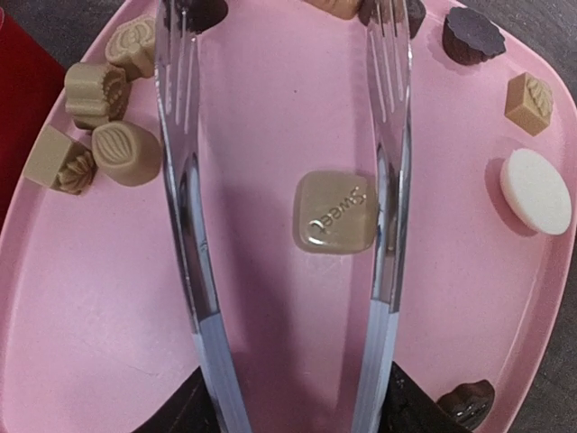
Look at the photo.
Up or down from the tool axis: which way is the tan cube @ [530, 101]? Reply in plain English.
It's up in the gripper's frame.
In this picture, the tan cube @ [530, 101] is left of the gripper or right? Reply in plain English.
Right, that's it.
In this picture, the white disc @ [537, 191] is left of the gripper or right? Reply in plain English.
Right, that's it.
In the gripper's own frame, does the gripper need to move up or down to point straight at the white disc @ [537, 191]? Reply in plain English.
The gripper should go up.
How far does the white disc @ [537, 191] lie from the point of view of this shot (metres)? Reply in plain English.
Estimated at 0.092 metres.
